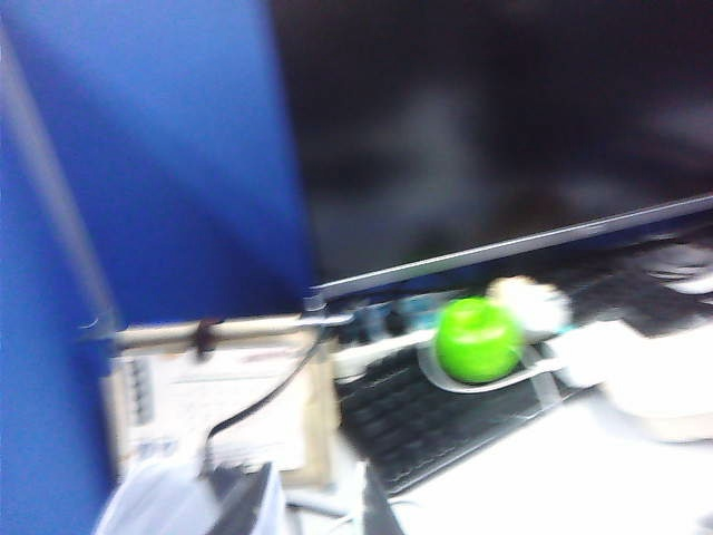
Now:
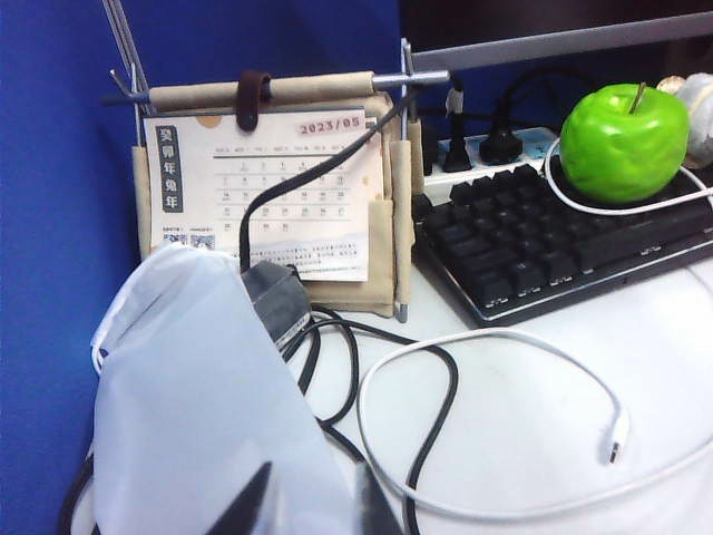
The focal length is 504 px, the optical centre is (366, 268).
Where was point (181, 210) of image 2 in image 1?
[149, 423]
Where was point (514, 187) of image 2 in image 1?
[408, 365]
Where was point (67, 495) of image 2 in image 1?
out of view
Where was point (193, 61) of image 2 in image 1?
[144, 269]
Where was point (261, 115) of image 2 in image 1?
[213, 349]
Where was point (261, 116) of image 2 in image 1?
[213, 350]
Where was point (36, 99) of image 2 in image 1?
[38, 370]
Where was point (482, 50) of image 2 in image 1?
[374, 276]
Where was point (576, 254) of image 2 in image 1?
[453, 430]
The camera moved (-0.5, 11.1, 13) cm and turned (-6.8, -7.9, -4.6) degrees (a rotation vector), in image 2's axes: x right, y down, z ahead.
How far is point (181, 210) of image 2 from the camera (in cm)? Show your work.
In image 1: (149, 423)
Lens distortion: small
Without the rotation = (149, 423) rotated by (6.8, 7.9, 4.6) degrees = (223, 340)
Parallax in y = 340 - 210 = 130 px
Pixels from centre = 340 - 268 = 72 px
Depth = (focal length * move down - pixels from centre * move ahead) / parallax = (504 * 11.1 - 72 * 13) / 130 = (5594.4 - 936) / 130 = 4658.4 / 130 = 35.8 cm
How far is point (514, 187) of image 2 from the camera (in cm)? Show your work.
In image 1: (408, 365)
Lens distortion: small
Without the rotation = (408, 365) rotated by (6.8, 7.9, 4.6) degrees = (472, 311)
Parallax in y = 311 - 187 = 124 px
Pixels from centre = 311 - 268 = 43 px
Depth = (focal length * move down - pixels from centre * move ahead) / parallax = (504 * 11.1 - 43 * 13) / 124 = (5594.4 - 559) / 124 = 5035.4 / 124 = 40.6 cm
